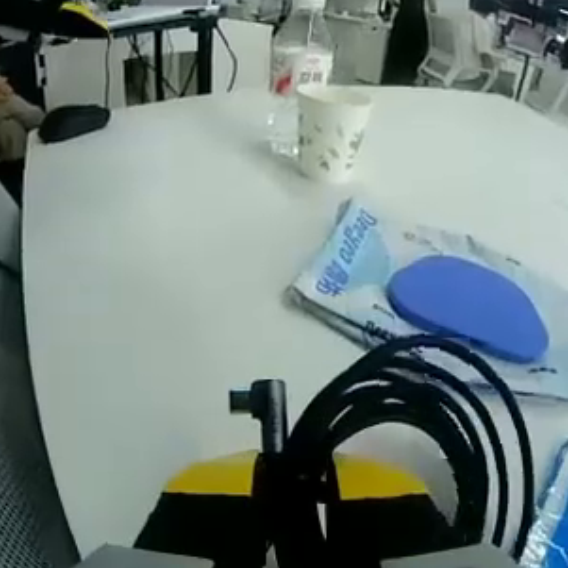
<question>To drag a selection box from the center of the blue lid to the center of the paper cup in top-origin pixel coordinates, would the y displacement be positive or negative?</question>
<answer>negative</answer>
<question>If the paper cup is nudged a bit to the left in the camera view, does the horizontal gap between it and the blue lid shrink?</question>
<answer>no</answer>
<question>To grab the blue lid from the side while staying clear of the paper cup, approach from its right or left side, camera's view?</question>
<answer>right</answer>
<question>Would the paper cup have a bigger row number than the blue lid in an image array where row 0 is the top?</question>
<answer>no</answer>
